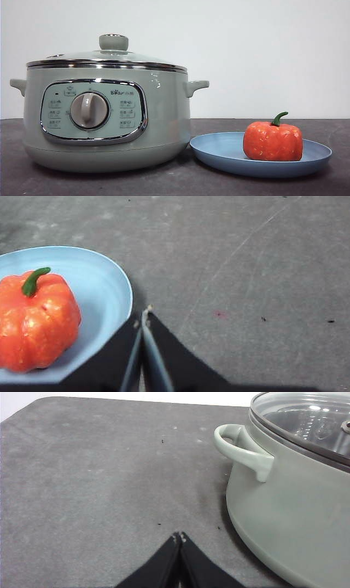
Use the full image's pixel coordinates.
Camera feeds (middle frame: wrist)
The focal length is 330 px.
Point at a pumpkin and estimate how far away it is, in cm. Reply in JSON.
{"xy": [27, 321], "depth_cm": 23.0}
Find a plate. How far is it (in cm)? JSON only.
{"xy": [96, 280], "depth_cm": 33.8}
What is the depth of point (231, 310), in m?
0.296
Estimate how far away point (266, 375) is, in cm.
23.9
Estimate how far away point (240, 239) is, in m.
0.388
